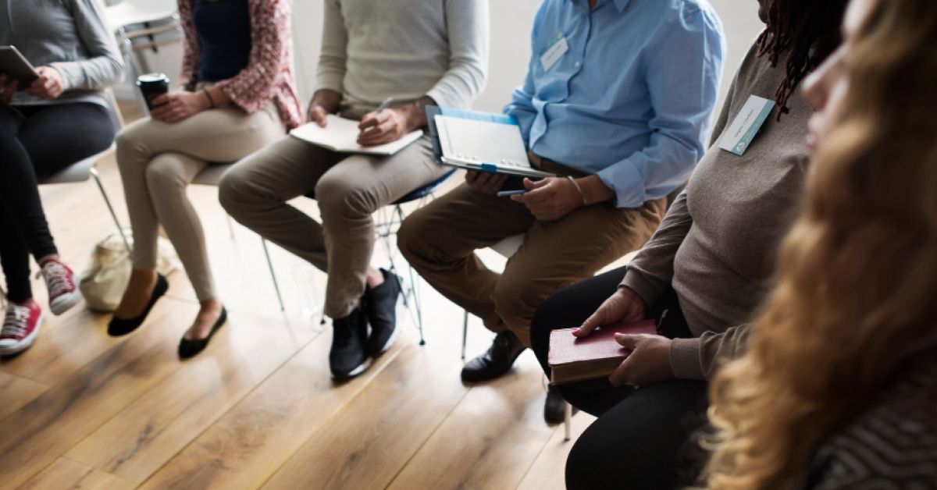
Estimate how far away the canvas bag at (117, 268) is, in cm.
224.2
